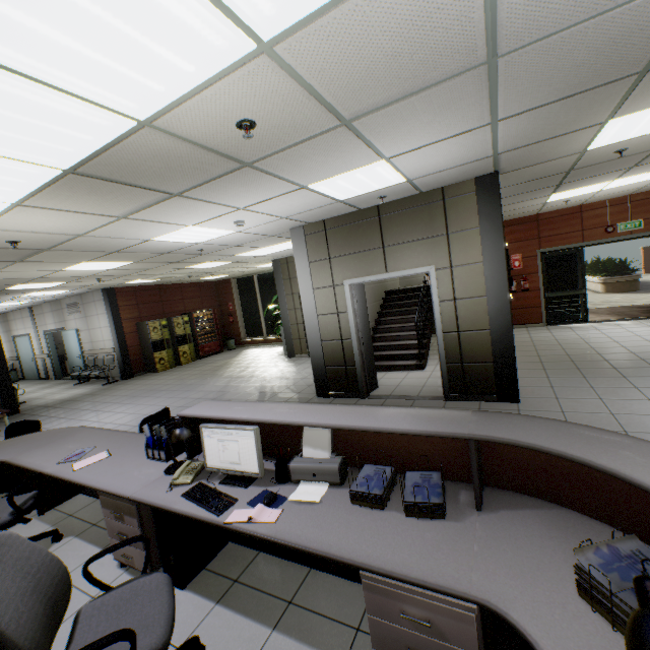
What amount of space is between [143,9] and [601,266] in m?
25.3

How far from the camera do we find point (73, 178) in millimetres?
2717

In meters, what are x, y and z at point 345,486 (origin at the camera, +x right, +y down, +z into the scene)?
(0.13, 1.05, 2.11)

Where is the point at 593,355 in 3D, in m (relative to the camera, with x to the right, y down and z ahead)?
(5.24, 0.60, 6.34)

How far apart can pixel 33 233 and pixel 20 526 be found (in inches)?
133

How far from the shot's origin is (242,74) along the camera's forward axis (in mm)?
1795

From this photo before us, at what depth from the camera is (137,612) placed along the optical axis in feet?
5.42

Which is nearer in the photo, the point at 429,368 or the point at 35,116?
the point at 35,116

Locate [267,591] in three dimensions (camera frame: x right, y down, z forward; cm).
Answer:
(-41, 190, 232)

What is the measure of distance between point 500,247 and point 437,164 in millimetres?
1601

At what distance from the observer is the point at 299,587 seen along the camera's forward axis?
2.31 meters

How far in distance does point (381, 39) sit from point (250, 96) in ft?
2.69

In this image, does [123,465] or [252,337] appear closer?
[123,465]

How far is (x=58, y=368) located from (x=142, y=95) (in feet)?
54.1

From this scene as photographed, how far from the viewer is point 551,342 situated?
25.5ft

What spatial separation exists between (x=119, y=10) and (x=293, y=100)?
1.02m

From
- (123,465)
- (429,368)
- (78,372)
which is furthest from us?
(78,372)

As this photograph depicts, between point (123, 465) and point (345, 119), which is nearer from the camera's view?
point (345, 119)

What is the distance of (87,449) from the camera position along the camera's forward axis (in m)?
3.41

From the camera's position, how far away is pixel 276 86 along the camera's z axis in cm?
194

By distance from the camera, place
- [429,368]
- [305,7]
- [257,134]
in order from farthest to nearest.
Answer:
[429,368] > [257,134] > [305,7]

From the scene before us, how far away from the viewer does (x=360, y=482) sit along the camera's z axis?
1961 mm

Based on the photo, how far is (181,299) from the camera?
13867 millimetres
